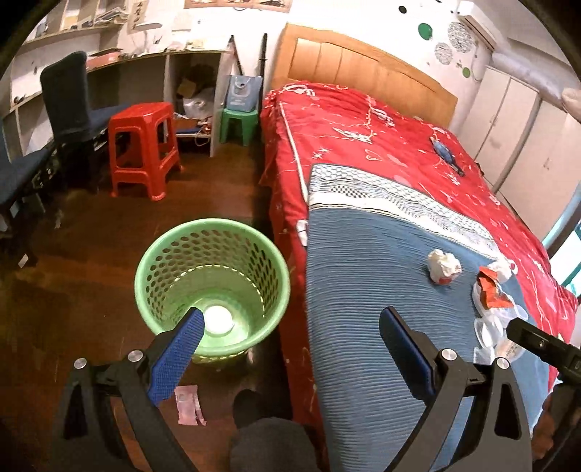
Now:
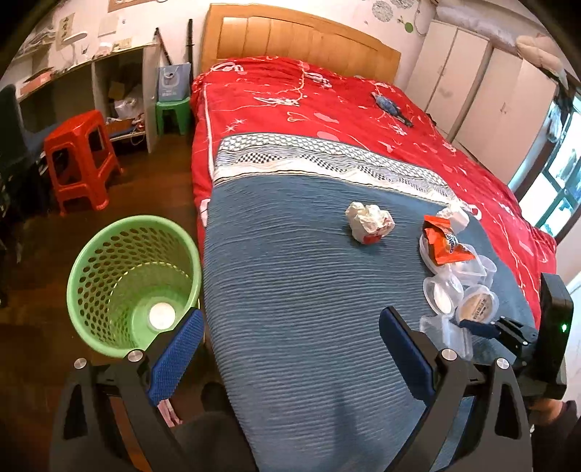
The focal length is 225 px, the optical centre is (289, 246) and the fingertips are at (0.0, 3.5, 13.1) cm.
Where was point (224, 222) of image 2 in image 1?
[328, 246]
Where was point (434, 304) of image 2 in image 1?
[481, 339]
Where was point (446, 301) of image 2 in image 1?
[489, 338]
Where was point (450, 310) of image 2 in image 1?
[491, 345]
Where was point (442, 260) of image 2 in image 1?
[491, 305]
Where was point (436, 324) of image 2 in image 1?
[484, 355]
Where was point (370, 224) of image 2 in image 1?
[447, 269]
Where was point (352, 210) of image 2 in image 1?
[434, 255]
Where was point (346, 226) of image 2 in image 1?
[425, 267]
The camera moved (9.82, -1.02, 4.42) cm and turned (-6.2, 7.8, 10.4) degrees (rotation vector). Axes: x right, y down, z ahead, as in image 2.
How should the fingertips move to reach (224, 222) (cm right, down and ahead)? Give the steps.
In image 1: (328, 246)
Lens distortion: small
Corrected for the turn = (328, 246) rotated by (6.2, -7.8, -10.4) degrees = (294, 218)
Shift in x = 294 − 224 = 70 px
Pixels from centre = 294 − 289 = 5 px
Depth = (focal length × move right − pixels from centre × move ahead) ÷ shift = (225 × 9.82 − 5 × 4.42) ÷ 70 = (2209.5 − 22.1) ÷ 70 = 2187.4 ÷ 70 = 31.2 cm
Right of the camera ≈ -9.4 cm
Down from the camera ≈ -3.6 cm
Offset = (right, down, depth) − fingertips = (-9.4, -3.6, 31.2) − (0.0, 3.5, 13.1) = (-9.4, -7.1, 18.1) cm
Is that point where the fingertips would close? no
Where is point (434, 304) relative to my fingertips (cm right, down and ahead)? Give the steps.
In image 1: (481, 339)
Lens distortion: too large to triangulate
Depth by eye ≈ 23.7 cm
Right of the camera ≈ 18.5 cm
Down from the camera ≈ 7.4 cm
Offset = (right, down, depth) − fingertips = (18.5, 7.4, 23.7) − (0.0, 3.5, 13.1) = (18.5, 3.9, 10.6) cm
Is that point where the fingertips would close? no
